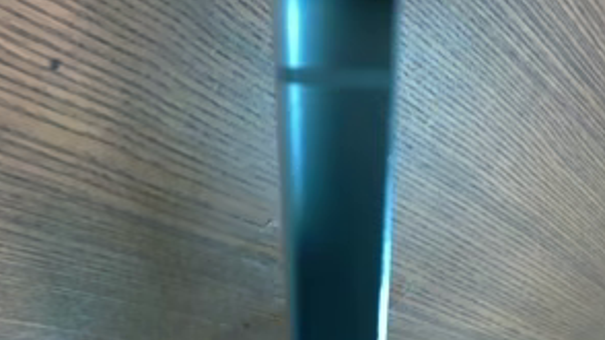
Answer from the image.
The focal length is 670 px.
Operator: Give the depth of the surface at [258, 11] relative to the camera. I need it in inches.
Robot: About 7.0 inches
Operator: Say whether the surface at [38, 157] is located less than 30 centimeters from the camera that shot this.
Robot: Yes
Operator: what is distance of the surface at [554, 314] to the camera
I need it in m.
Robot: About 0.355 meters
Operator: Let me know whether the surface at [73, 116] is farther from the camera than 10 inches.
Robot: No
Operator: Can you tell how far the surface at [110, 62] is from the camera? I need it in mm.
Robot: About 166 millimeters
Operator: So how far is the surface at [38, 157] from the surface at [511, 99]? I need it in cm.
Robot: About 15.9 centimeters
